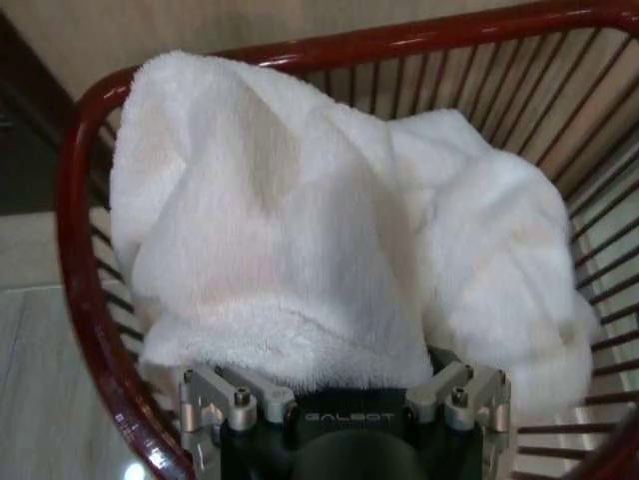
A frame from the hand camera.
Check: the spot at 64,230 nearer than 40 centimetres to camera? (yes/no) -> yes
